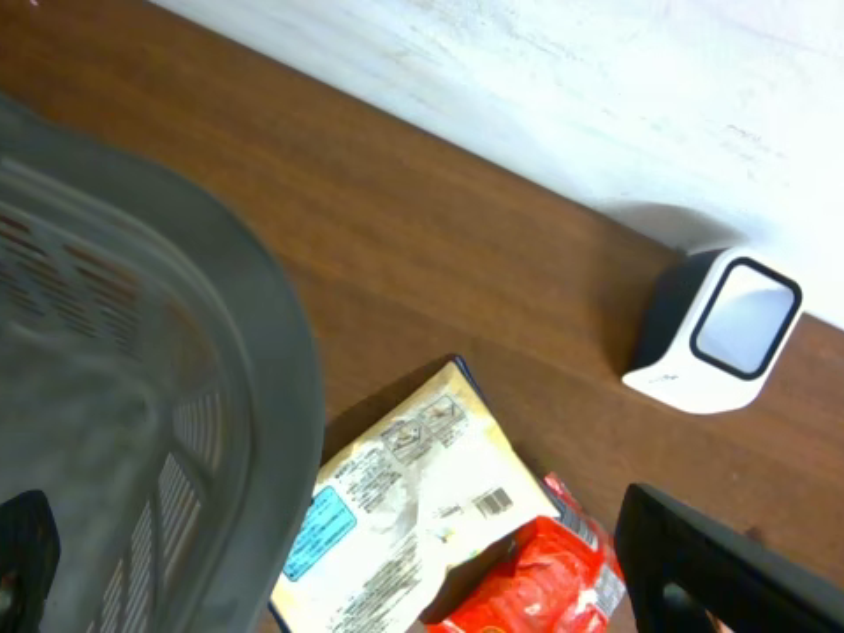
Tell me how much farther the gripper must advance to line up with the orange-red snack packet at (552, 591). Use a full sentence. Looking down the gripper's axis, the fingertips are behind the orange-red snack packet at (552, 591) by 21.4 cm.
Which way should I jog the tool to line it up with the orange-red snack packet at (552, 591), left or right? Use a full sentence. In this image, the orange-red snack packet at (552, 591) sits on the gripper's right.
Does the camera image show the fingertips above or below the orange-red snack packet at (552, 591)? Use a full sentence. In the camera image, the fingertips are above the orange-red snack packet at (552, 591).
